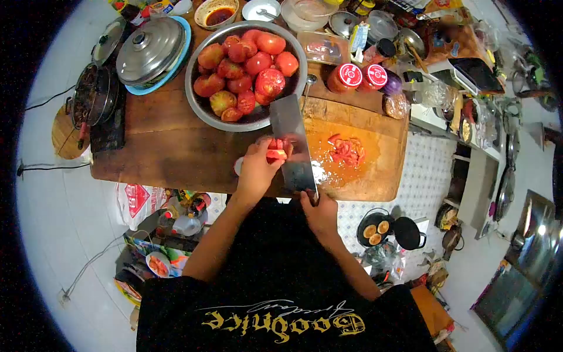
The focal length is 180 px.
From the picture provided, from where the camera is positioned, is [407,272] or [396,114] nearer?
[396,114]

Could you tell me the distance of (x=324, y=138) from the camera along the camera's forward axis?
0.540 metres

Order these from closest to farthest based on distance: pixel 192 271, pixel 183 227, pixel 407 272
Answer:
pixel 192 271 → pixel 183 227 → pixel 407 272

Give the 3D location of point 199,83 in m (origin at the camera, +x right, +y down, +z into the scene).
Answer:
(-0.256, -0.266, 0.399)

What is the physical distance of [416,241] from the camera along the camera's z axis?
1.157 metres

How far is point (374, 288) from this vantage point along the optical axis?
32.6 centimetres

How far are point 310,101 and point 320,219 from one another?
1.134 feet

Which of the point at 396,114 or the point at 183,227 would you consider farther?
the point at 183,227

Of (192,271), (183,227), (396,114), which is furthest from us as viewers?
(183,227)

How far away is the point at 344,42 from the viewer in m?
0.428

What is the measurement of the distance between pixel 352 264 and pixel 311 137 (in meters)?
0.373

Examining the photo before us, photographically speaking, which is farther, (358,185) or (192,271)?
(358,185)

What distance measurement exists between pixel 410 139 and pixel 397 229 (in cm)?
79.8

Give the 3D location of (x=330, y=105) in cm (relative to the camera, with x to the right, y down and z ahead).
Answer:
(11.7, -22.7, 51.4)

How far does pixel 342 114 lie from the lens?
0.522 metres

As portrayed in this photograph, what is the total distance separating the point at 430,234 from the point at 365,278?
202.2cm

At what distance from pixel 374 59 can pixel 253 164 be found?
0.517 meters

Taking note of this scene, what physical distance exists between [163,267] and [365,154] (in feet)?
3.801

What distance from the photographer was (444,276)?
1.574 m

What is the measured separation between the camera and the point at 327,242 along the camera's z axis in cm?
36.1

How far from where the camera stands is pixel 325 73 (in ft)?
1.661

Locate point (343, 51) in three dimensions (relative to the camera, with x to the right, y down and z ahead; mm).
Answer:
(158, -397, 441)

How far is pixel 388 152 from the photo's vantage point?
57.1 centimetres
